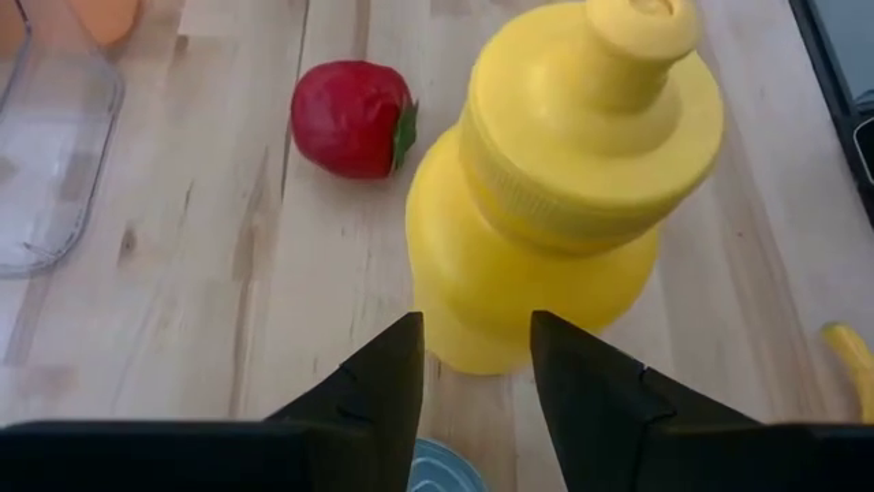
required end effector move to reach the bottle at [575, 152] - 1 centimeter right; 5 centimeters up; 2 centimeters back
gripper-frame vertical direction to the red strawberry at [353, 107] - up
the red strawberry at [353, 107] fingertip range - 15 centimeters
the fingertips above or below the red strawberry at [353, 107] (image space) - below
